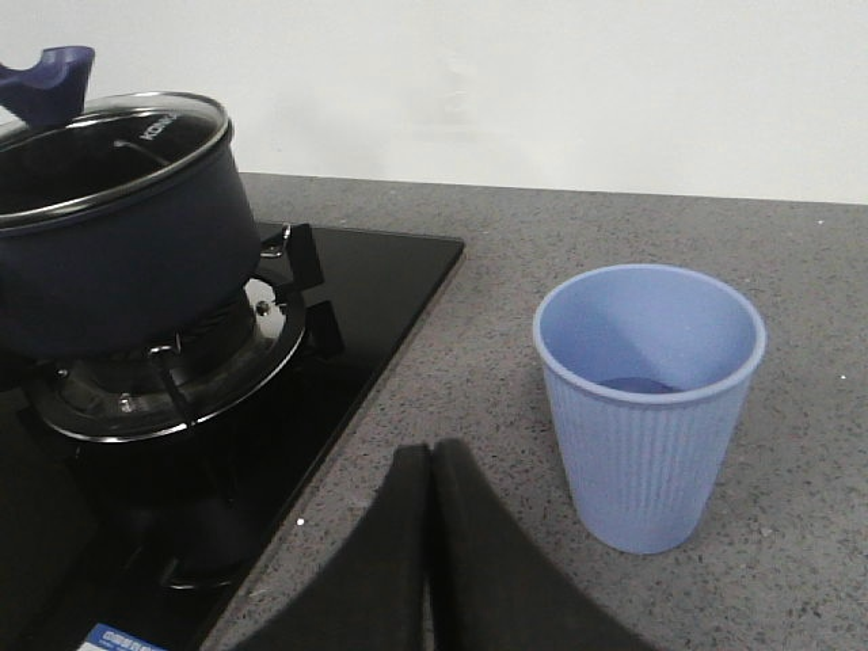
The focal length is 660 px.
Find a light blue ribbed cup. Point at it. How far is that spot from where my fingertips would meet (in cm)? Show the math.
Where the fingertips would meet: pixel (442, 491), depth ≈ 11.7 cm
Light blue ribbed cup: pixel (653, 349), depth ≈ 29.8 cm
Ahead = object depth - fingertip depth = 29.8 - 11.7 = 18.1 cm
Right of the fingertips ≈ 9.5 cm
Down from the fingertips ≈ -1.5 cm
Total distance = sqrt(ahead^2 + right^2 + down^2) = sqrt(18.1^2 + 9.5^2 + (-1.5)^2) = 20.5 cm
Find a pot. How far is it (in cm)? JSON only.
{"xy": [128, 231], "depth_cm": 31.6}
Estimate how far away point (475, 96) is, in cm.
55.7
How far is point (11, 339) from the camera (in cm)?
33.4
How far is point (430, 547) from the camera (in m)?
0.089
